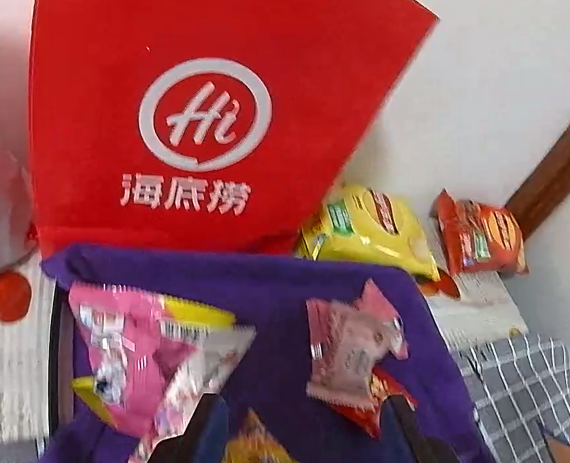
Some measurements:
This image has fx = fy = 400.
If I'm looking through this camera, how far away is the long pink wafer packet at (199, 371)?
19.6 cm

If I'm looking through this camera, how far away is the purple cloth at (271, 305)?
35.1 cm

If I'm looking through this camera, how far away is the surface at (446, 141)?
50.6 cm

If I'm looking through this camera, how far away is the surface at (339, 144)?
28.9 cm

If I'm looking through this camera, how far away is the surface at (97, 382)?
21.4 cm

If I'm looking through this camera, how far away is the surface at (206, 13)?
19.4 cm

